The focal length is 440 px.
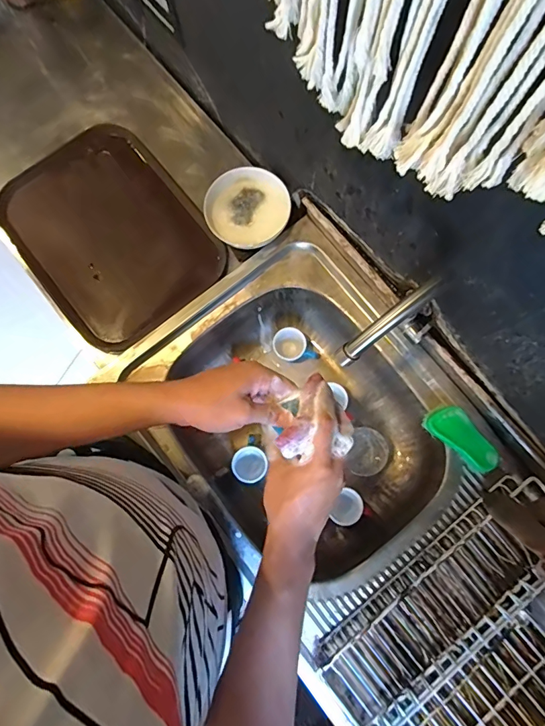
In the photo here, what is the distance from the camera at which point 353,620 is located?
0.668m

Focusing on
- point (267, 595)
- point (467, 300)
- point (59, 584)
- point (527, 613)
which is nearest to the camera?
point (59, 584)

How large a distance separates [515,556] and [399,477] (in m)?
0.216

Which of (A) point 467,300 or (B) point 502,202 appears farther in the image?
(A) point 467,300

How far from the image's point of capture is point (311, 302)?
0.843 meters

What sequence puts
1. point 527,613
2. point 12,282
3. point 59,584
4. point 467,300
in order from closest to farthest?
1. point 59,584
2. point 467,300
3. point 527,613
4. point 12,282

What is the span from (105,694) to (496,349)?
559mm

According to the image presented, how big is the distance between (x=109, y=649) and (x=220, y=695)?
20.7 cm

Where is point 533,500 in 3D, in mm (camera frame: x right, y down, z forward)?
(395, 208, 659)

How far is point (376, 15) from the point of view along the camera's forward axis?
1.000ft

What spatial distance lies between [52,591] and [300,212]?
70.1 centimetres

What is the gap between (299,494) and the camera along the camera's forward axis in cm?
45.0

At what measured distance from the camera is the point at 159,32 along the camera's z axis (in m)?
0.805

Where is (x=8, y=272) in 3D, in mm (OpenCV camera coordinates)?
(-1009, -348, 1665)

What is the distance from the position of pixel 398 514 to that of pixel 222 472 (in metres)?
0.323

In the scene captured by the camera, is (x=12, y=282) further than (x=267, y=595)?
Yes

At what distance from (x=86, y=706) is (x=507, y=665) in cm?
68.4

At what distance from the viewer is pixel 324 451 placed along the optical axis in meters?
0.453

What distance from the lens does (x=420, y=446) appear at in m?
0.807

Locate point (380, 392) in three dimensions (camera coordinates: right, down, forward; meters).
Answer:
(0.209, 0.058, 0.841)

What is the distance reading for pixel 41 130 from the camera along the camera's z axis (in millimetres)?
852

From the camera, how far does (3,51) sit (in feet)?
3.011

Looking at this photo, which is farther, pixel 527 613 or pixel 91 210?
pixel 91 210
